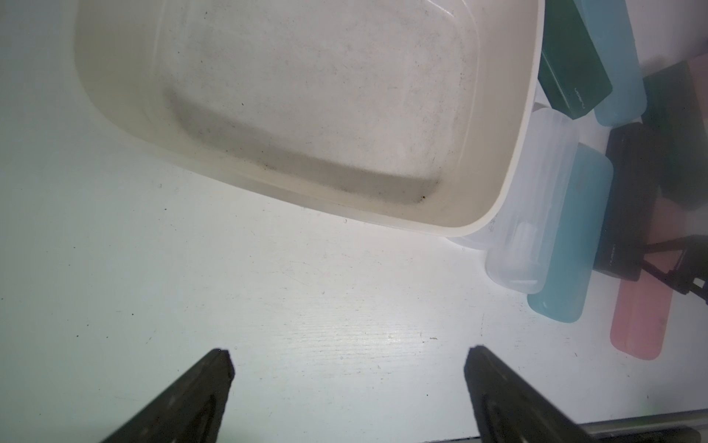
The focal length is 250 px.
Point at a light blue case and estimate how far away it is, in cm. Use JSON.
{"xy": [559, 302], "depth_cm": 32.8}
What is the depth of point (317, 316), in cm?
27.0
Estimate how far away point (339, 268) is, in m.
0.274
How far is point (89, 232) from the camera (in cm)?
22.5
